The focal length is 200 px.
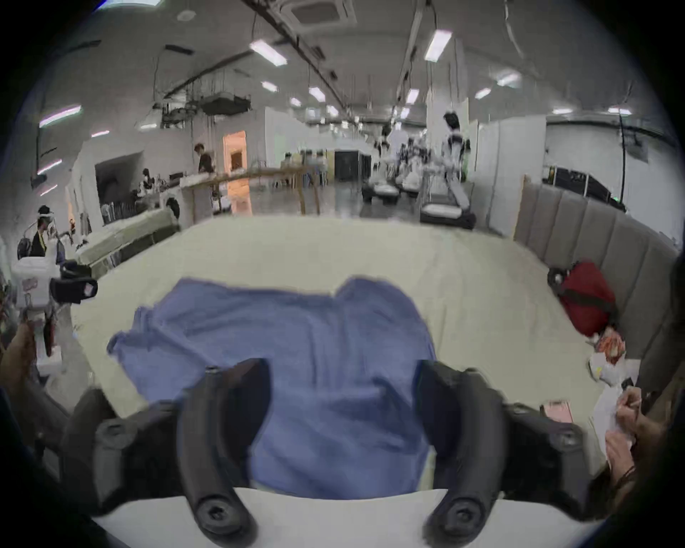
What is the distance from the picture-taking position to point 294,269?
0.57m

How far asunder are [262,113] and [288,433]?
781.6 centimetres

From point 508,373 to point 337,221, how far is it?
0.94m

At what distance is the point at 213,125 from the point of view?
5161 mm

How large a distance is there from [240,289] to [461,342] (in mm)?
509

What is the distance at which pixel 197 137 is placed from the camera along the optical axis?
16.332ft

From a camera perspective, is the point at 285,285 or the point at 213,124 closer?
the point at 285,285

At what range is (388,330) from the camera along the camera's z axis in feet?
1.15

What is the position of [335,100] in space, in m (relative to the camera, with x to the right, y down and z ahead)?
(-0.267, -6.597, 5.803)

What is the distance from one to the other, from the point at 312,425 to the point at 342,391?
2.57 inches

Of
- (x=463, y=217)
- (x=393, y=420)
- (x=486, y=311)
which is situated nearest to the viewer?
(x=393, y=420)

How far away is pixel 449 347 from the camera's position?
0.32 metres

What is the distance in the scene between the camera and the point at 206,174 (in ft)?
7.17

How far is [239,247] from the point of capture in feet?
2.38

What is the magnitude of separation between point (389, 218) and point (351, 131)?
5774 mm

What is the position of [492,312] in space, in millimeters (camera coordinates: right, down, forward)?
(354, 91, 390)

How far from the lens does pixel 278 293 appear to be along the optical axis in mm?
454

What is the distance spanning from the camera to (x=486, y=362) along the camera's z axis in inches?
10.93

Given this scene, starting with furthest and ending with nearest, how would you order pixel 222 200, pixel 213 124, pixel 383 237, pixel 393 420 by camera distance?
pixel 213 124 > pixel 222 200 > pixel 383 237 > pixel 393 420

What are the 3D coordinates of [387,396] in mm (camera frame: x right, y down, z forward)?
(62, 171, 246)

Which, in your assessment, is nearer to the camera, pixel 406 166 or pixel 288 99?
pixel 406 166

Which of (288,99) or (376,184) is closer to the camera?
(376,184)

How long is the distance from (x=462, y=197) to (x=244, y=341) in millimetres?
2593
